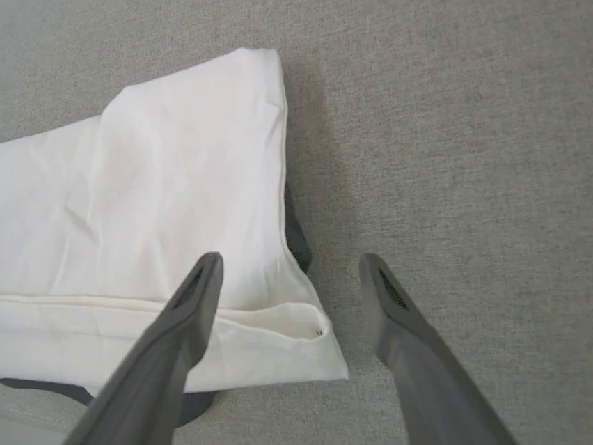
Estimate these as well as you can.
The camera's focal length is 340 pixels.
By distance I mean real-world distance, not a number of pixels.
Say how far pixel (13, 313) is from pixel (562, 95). Roughly 29.7cm.
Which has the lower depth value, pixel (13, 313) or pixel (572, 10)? Pixel (572, 10).
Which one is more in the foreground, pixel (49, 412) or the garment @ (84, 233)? The garment @ (84, 233).
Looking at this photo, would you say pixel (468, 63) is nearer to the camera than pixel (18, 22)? Yes.
